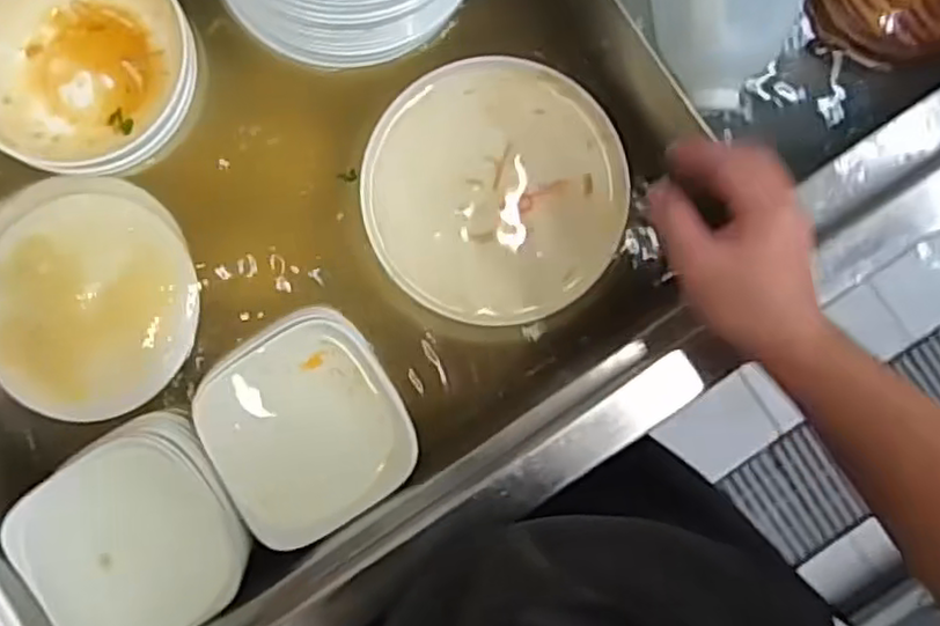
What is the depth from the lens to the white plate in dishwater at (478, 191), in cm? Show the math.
Edges: (495, 55), (495, 328)
Physical size across the view ~ 24.1 cm
Size in the image = 328 - 55 = 273 px
Focal length ~ 760 px
Depth = focal length * physical size / size in the image = 760 * 24.1 / 273 = 67.1 cm
